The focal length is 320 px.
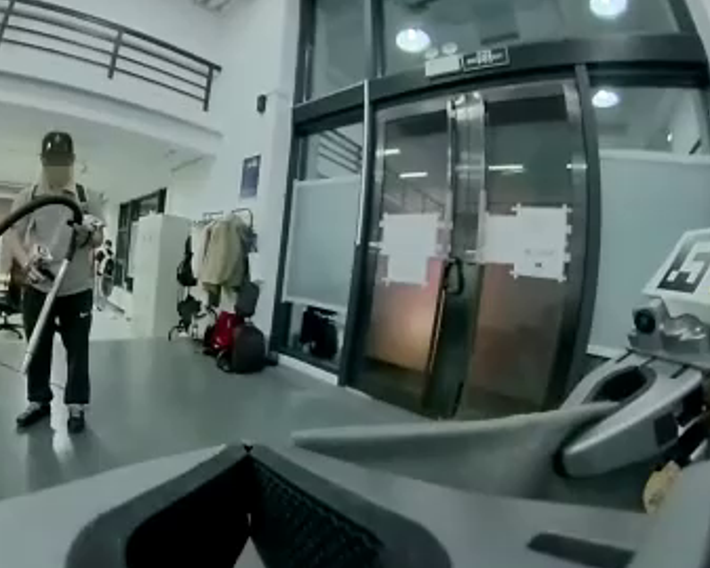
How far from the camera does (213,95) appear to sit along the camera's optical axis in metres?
3.70

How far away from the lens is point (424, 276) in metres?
2.59

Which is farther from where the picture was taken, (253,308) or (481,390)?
(253,308)

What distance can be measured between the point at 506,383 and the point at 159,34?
5.19 metres

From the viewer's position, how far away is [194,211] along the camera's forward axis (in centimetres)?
388.6

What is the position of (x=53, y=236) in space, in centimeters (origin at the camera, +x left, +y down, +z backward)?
(145.3, -25.9, -109.0)

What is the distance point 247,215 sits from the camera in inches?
120.91

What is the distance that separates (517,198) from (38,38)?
15.456ft

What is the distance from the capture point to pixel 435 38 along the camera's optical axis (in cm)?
262.2

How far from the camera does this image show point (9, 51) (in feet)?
4.88

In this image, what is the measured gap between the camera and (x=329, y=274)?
3102 mm

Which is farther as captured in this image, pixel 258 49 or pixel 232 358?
pixel 258 49

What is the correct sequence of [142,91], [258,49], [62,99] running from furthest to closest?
1. [258,49]
2. [142,91]
3. [62,99]

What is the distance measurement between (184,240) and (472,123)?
3.52 meters

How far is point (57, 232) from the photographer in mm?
1098

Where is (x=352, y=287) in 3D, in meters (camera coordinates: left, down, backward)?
(0.015, 0.028, -2.865)

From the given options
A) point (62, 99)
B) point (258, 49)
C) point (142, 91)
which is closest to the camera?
point (62, 99)

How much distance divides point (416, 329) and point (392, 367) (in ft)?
1.25

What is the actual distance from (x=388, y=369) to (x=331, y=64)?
3.25 meters

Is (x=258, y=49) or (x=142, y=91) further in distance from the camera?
(x=258, y=49)

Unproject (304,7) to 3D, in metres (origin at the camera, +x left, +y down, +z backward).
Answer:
(0.363, -3.465, -3.276)

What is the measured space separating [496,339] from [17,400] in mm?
3215

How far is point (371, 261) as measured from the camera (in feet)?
9.33
